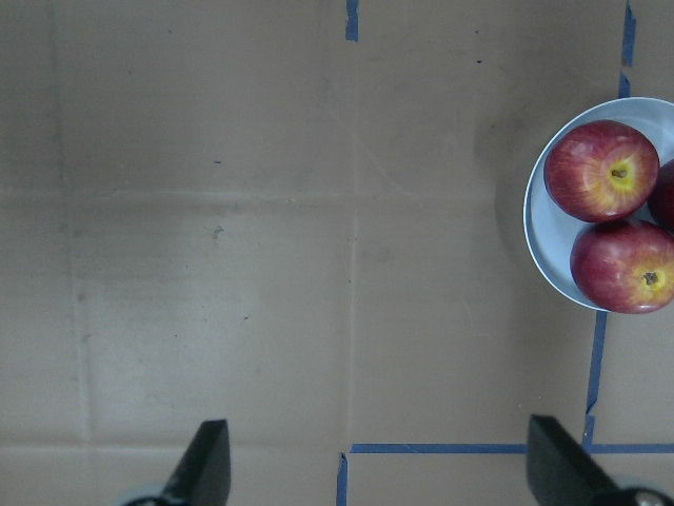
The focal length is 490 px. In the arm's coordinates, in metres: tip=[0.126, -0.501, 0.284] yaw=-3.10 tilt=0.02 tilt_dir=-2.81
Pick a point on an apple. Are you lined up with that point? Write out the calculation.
Apple: at (600, 171)
Where the gripper would land: (348, 288)
Gap right in the image ~ 0.186 m
Gap up in the image ~ 0.094 m
Image right, in the arm's axes = (cos(yaw), sin(yaw)) = (cos(-3.10), sin(-3.10)) = (-0.999, -0.042)
Image up, in the arm's axes = (-sin(yaw), cos(yaw)) = (0.042, -0.999)
Move = gap right * image right + gap up * image up = 0.186 * (-0.999, -0.042) + 0.094 * (0.042, -0.999) = (-0.182, -0.102) m
Goal = tip + move = (0.126, -0.501) + (-0.182, -0.102) = (-0.056, -0.603) m
Distance to move = sqrt((-0.182)**2 + (-0.102)**2) = 0.209 m
Lined up (within 0.02 m)? 0.209 >= 0.02, so no
